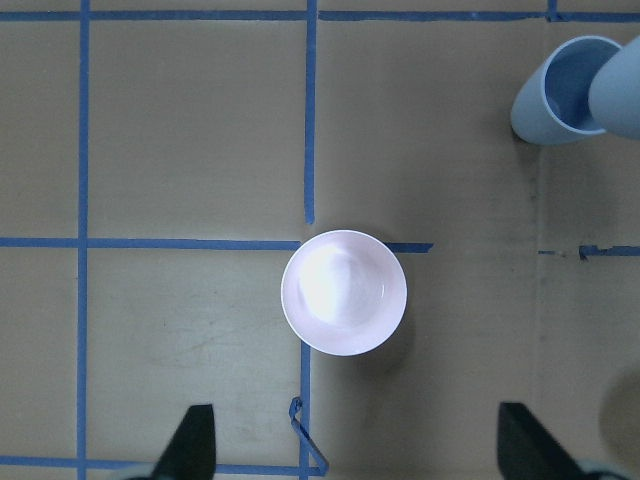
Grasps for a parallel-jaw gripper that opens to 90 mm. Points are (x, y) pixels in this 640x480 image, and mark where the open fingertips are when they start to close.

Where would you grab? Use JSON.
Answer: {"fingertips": [[363, 288], [412, 284]]}

